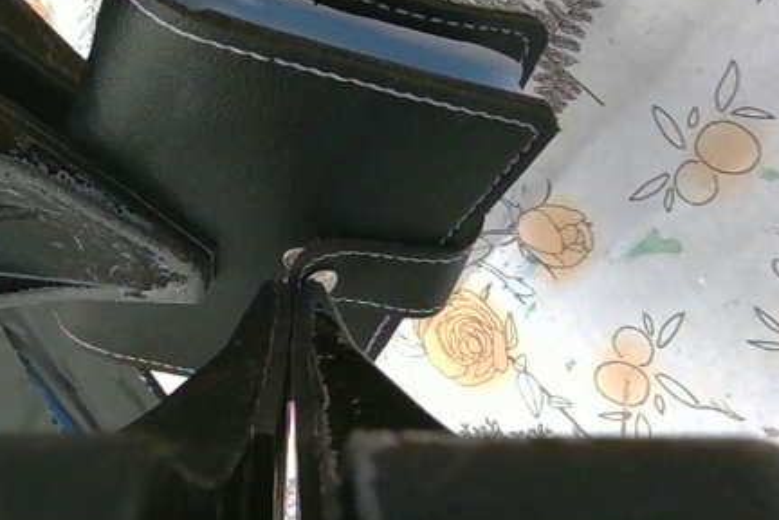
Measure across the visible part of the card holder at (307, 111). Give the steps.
Real size ≈ 7.4 cm
Opposite edges: (69, 117), (477, 229)
Size in the image = √((477 - 69)² + (229 - 117)²) = 423 px
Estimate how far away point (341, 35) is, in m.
0.12
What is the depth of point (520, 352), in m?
0.20
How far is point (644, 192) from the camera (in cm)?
17.9
